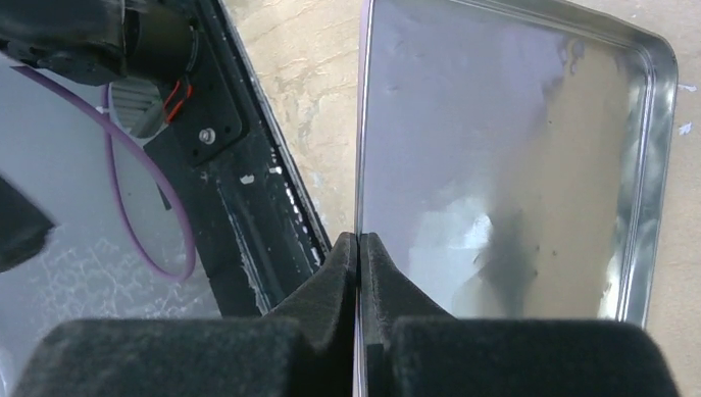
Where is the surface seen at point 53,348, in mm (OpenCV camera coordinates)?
(-22, 11, 34)

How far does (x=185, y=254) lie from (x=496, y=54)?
321 mm

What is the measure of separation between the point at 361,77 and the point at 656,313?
0.217 metres

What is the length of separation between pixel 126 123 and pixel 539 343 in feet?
1.482

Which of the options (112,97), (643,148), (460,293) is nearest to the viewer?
(460,293)

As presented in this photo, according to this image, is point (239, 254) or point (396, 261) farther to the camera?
point (239, 254)

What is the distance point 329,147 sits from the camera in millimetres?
333

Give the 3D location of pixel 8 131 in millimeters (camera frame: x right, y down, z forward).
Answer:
(-402, -79, 529)

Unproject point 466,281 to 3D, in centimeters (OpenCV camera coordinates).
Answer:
(4.7, 3.3, 17.8)

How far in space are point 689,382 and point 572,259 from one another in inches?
4.17

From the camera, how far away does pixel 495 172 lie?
178 mm

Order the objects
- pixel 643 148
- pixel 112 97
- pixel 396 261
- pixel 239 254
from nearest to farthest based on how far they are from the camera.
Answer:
1. pixel 396 261
2. pixel 643 148
3. pixel 239 254
4. pixel 112 97

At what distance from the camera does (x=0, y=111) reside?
1.757 feet

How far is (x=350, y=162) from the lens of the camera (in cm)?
32.5

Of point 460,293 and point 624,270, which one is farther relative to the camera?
point 624,270

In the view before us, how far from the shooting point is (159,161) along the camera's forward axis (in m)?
0.407

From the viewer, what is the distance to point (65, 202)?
47.8cm

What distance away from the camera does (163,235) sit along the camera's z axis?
1.349ft

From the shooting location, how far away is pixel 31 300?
523 millimetres

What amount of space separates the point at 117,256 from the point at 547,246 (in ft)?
1.316

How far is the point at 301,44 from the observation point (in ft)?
1.114

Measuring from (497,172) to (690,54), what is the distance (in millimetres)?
143

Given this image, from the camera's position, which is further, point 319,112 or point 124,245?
point 124,245
